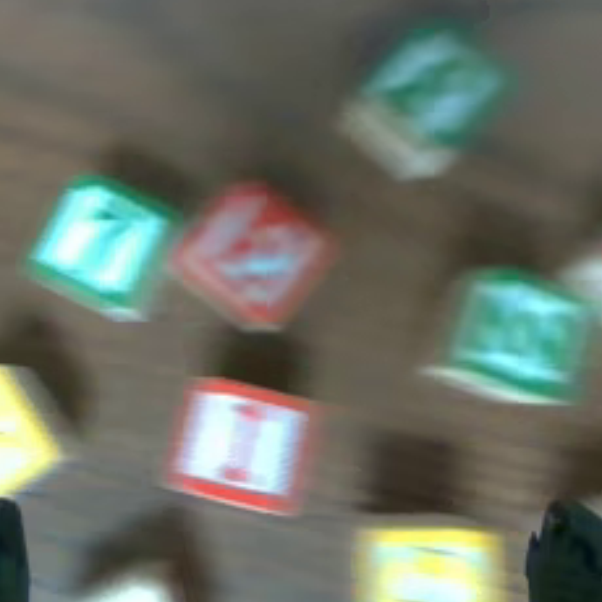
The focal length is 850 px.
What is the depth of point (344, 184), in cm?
26.4
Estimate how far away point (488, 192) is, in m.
0.265
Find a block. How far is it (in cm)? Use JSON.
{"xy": [242, 459], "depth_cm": 21.8}
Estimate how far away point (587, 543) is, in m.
0.082
